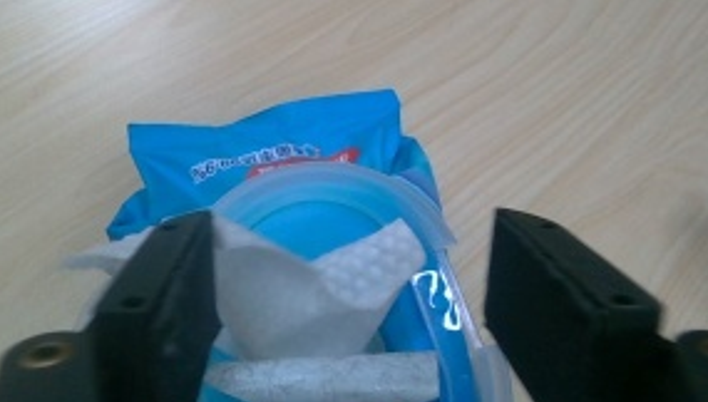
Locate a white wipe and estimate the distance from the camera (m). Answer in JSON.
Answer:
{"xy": [309, 291], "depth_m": 0.095}

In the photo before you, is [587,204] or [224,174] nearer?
[224,174]

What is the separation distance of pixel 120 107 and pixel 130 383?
0.215 metres

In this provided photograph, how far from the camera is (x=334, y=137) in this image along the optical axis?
0.214 m

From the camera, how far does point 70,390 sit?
0.187 ft

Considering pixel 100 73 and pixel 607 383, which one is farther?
pixel 100 73

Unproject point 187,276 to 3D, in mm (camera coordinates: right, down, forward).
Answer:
(-25, 11, 79)

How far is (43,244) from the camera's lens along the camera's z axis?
20.9cm

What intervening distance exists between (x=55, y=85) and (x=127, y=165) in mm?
60

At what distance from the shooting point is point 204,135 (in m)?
0.207

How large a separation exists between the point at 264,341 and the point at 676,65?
0.340 m

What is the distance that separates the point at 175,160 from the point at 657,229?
228mm

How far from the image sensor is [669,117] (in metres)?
0.317

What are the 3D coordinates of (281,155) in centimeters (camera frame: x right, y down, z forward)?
(-2.8, -1.7, 20.4)

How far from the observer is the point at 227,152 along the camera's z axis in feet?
0.666

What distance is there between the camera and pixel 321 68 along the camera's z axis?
288 millimetres

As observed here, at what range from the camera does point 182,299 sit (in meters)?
0.076

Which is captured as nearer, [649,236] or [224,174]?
[224,174]
